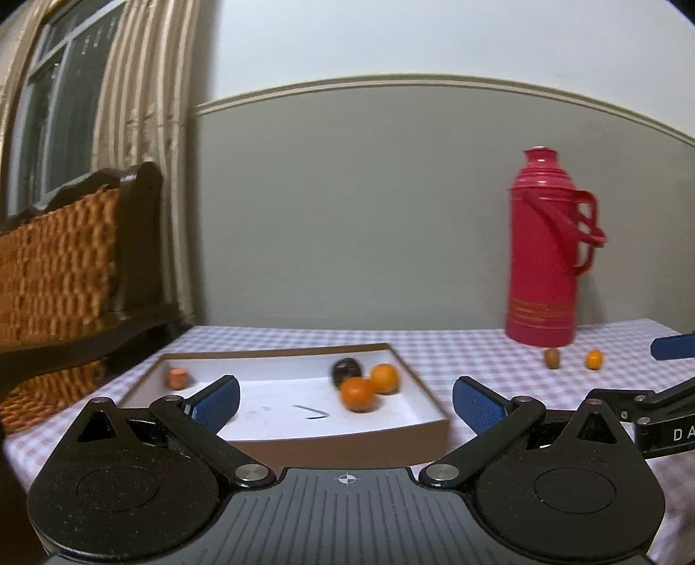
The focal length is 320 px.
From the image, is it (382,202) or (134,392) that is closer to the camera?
(134,392)

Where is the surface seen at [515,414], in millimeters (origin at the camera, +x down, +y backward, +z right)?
(34, -83, 50)

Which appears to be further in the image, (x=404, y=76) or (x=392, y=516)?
(x=404, y=76)

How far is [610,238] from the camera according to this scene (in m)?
0.589

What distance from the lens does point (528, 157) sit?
0.515 metres

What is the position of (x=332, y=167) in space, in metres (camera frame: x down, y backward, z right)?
(-0.283, -0.663, -0.033)

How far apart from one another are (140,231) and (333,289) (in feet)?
1.527

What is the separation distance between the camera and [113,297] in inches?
21.95

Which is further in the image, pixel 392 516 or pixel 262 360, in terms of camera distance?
pixel 262 360

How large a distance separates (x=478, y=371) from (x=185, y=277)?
2.183 ft

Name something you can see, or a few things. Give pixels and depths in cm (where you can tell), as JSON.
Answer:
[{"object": "wicker-backed wooden chair", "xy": [57, 265]}, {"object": "white floor", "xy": [395, 414], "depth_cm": 35.3}, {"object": "dark fruit", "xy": [346, 370], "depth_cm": 40.1}, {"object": "tall red flask", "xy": [545, 248], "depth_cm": 48.9}]

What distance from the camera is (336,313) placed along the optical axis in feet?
2.367

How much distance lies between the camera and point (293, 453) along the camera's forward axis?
23.8cm

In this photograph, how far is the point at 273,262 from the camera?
0.721 meters

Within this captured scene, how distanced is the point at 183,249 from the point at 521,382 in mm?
744

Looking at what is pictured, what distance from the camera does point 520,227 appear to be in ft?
1.721

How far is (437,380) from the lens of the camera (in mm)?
434

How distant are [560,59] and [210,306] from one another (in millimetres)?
1137
